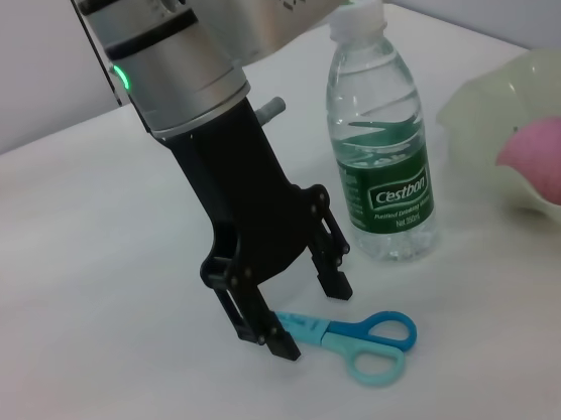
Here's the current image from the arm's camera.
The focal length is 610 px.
Prompt: Relative to the camera, is the bottle at (380, 165) nearer than the surface at (68, 183)?
1) No
2) Yes
Response: 2)

Prompt: Tell me which of the pink peach at (554, 158) and the surface at (285, 206) is more distant from the lens.
1) the pink peach at (554, 158)
2) the surface at (285, 206)
Response: 1)

Prompt: is the camera less than 100 cm away from the pale green fruit plate at (476, 114)
1) Yes
2) No
Response: 1)

